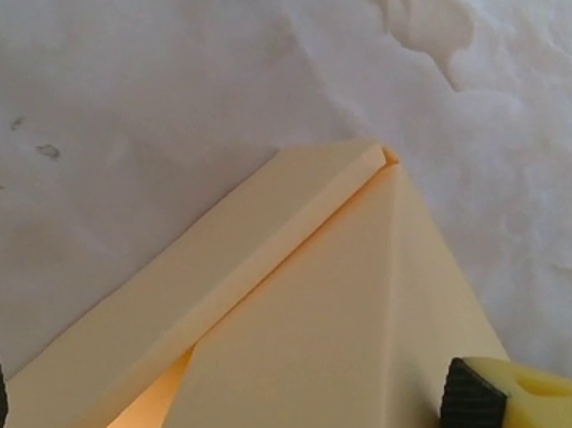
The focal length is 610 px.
The paper box located at (319, 356) appears at a camera distance of 10 centimeters.
The distance of the paper box located at (319, 356) from point (478, 176) is about 13 centimeters.
The depth at point (447, 80) is 20 centimeters.
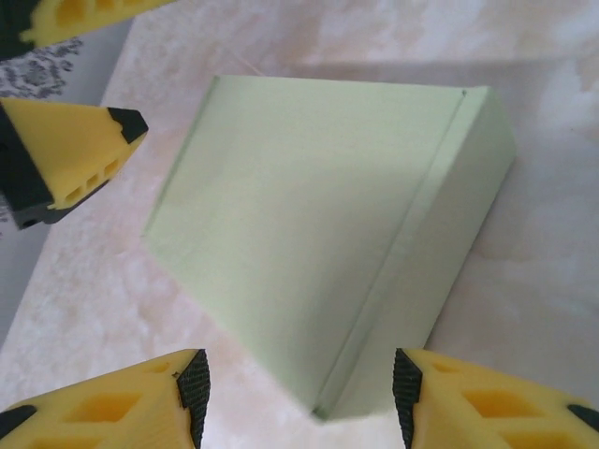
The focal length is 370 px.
Point (393, 169) appears at a camera distance of 11 centimeters.
The distance of the green paper box located at (318, 215) from point (482, 60) is about 10 centimeters.
The depth at point (482, 60) is 15 centimeters.
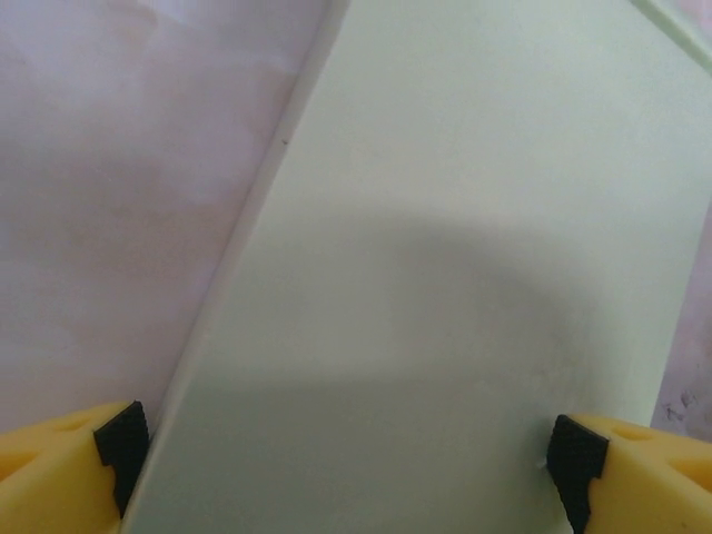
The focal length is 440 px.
The box located at (445, 256) appears at a camera distance of 10 centimeters.
The distance of point (493, 150) from point (302, 476) is about 9 centimeters.
The depth at point (22, 285) is 9 centimeters.
